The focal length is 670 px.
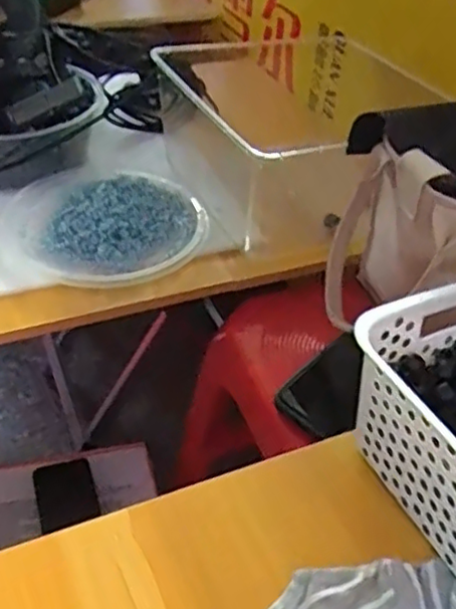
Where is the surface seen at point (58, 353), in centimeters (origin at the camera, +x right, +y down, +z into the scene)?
(-32.2, 9.3, 127.1)

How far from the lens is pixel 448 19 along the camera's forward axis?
6.511 feet

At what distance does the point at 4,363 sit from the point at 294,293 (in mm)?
693

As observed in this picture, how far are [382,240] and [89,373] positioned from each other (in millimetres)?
740

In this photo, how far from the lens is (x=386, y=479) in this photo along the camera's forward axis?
1.591ft

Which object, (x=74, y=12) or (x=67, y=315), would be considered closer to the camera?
(x=67, y=315)

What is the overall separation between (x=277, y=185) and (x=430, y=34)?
1.393 m

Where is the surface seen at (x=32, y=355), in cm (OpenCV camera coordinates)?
(-36.7, 9.5, 125.2)

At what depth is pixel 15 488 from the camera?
2.873ft

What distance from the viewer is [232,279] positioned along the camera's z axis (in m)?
0.755

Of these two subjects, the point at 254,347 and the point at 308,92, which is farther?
the point at 308,92

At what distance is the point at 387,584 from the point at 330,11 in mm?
1777

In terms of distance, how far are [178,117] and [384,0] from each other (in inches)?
48.16

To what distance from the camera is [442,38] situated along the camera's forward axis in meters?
2.037

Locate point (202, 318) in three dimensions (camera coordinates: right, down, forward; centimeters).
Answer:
(-4.7, 2.4, 122.1)

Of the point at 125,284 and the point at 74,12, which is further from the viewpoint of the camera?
the point at 74,12

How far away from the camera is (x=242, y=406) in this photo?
2.473 ft

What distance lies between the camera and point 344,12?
6.256 ft

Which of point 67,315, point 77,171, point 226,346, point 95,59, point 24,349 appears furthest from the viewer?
point 24,349

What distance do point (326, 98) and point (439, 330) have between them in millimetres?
637

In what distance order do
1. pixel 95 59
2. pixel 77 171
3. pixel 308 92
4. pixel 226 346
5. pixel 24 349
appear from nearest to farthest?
pixel 226 346 < pixel 77 171 < pixel 95 59 < pixel 308 92 < pixel 24 349

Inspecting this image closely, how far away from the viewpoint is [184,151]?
93.6 cm

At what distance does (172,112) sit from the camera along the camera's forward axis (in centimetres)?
95.0
